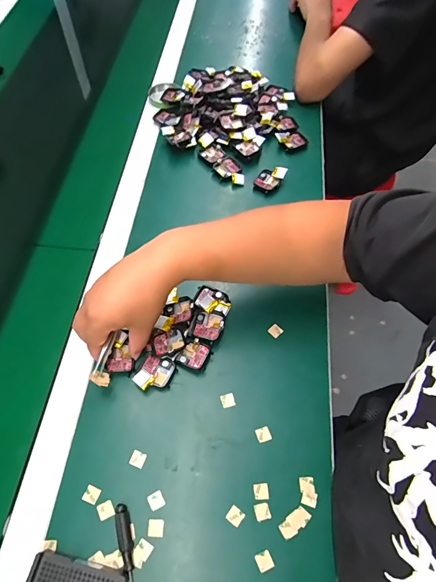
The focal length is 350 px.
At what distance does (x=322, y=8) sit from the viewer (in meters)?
0.762

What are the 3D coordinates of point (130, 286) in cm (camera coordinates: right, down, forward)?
(-9.1, -0.3, 36.7)

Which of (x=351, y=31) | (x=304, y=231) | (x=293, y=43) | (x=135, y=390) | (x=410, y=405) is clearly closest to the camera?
(x=410, y=405)

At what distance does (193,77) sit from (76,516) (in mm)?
756

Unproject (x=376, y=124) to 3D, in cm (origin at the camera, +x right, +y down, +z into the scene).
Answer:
(36.4, -37.7, 87.1)

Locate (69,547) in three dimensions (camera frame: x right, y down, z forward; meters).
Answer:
(-0.152, 0.262, 0.332)

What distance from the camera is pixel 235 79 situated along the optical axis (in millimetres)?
738

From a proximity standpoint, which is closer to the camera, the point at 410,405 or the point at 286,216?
the point at 410,405

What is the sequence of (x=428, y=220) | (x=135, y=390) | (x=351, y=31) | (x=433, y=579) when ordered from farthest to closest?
(x=351, y=31), (x=135, y=390), (x=428, y=220), (x=433, y=579)

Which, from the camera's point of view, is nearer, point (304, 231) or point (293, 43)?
point (304, 231)

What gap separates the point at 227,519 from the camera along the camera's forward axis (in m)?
0.353

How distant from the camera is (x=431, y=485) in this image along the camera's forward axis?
0.239 meters

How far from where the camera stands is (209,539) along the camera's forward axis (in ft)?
1.125

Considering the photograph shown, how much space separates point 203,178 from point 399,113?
20.65 inches

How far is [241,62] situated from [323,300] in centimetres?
62.4

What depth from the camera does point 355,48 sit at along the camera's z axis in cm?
64.7

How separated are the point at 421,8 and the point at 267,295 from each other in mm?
561

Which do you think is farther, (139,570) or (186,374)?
(186,374)

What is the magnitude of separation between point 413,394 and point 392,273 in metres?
0.115

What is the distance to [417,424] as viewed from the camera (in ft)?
0.878

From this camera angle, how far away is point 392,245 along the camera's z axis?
33.8 cm

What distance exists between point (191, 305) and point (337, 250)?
0.623ft

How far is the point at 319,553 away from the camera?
338mm
